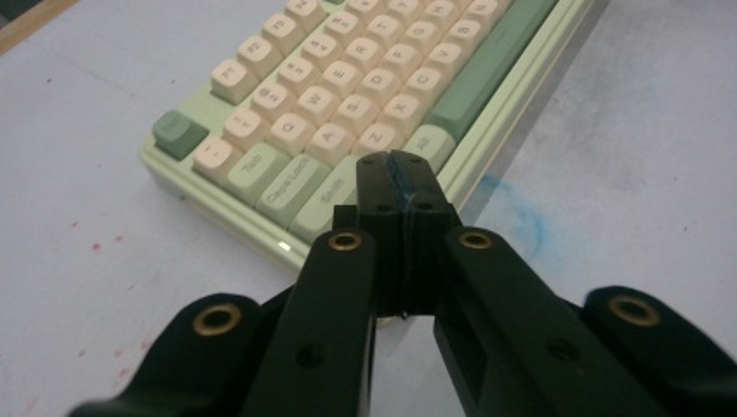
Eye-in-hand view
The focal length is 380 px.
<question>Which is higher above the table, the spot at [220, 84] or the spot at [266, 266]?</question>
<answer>The spot at [220, 84].</answer>
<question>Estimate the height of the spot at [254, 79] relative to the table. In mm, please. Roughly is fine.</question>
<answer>32 mm.</answer>
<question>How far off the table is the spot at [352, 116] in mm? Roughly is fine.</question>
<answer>30 mm.</answer>
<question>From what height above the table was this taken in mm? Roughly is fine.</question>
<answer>151 mm.</answer>
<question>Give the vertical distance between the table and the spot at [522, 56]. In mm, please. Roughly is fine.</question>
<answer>22 mm.</answer>
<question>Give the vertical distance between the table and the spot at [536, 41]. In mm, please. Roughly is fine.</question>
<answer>21 mm.</answer>
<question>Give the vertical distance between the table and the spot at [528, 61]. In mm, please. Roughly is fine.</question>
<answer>21 mm.</answer>
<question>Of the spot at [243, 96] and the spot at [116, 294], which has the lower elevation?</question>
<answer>The spot at [116, 294].</answer>
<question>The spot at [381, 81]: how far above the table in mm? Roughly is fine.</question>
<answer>30 mm.</answer>
